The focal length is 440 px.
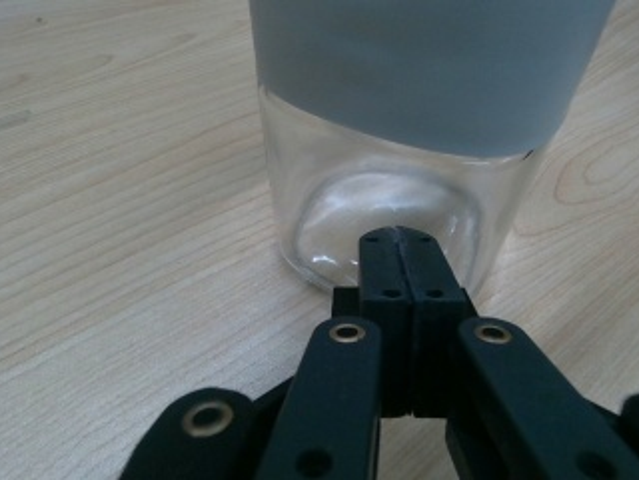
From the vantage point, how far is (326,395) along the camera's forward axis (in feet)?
0.196

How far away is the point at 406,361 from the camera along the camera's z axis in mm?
85

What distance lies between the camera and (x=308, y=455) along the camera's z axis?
51mm

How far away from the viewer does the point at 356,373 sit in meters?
0.064
